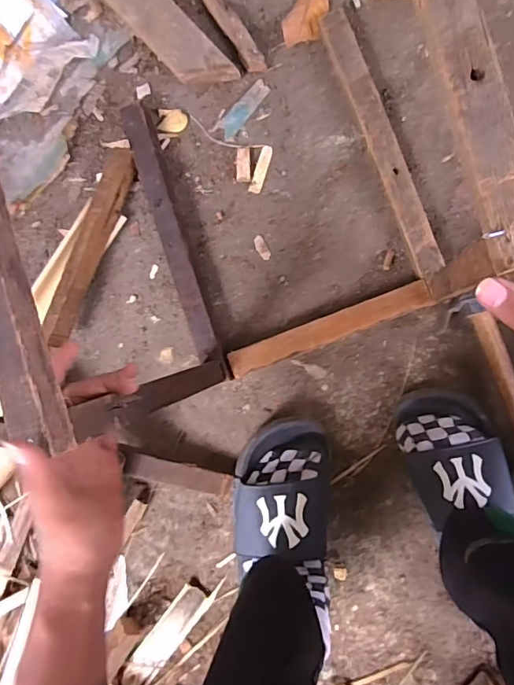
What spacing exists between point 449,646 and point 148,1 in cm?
83.8

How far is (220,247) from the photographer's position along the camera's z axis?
58.6 centimetres

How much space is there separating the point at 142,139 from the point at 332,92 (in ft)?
0.770

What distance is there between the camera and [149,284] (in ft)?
1.968

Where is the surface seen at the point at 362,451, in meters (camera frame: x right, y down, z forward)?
(0.128, 0.131, 0.567)

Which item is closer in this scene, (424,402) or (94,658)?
(94,658)

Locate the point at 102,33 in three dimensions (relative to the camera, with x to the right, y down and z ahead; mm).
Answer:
(-190, -384, 587)

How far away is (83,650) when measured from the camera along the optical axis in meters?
0.337

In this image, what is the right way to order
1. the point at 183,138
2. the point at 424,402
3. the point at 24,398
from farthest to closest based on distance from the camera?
the point at 183,138 → the point at 424,402 → the point at 24,398

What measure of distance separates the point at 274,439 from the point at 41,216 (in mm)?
401

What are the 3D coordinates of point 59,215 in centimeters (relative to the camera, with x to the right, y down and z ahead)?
(-24.7, -16.1, 61.3)

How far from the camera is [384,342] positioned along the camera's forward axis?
1.835 ft

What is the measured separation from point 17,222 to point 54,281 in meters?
0.101

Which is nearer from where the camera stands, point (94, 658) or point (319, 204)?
point (94, 658)

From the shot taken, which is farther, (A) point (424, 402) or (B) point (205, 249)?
(B) point (205, 249)

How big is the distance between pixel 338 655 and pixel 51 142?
71.9cm

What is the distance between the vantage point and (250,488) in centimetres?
53.5

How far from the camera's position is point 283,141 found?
22.38 inches

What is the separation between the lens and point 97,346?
2.004 feet

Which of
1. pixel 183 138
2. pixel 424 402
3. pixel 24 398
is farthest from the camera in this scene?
pixel 183 138

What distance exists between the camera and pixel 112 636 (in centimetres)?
58.5

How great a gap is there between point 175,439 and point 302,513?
17.9 centimetres

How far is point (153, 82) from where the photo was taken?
1.935 feet
